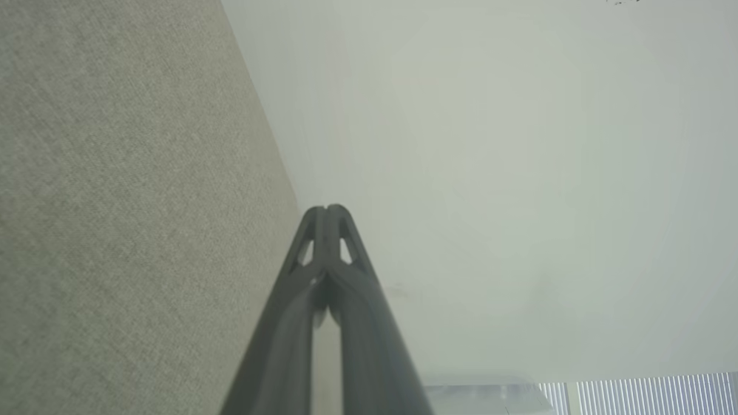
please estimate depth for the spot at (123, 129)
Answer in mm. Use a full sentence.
The z-distance from the camera to the spot at (123, 129) is 183 mm.
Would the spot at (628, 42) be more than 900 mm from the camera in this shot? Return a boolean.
False
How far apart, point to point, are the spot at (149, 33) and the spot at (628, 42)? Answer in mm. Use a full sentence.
distance from the spot at (149, 33) to the spot at (628, 42) is roughly 689 mm
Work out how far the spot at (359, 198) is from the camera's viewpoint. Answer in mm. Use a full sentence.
Looking through the camera, the spot at (359, 198) is about 771 mm away.
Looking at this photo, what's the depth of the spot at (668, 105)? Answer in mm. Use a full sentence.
The spot at (668, 105) lies at roughly 658 mm from the camera.
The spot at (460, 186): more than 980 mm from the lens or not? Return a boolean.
False
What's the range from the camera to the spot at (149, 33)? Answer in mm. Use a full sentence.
The estimated depth of the spot at (149, 33) from the camera is 213 mm.
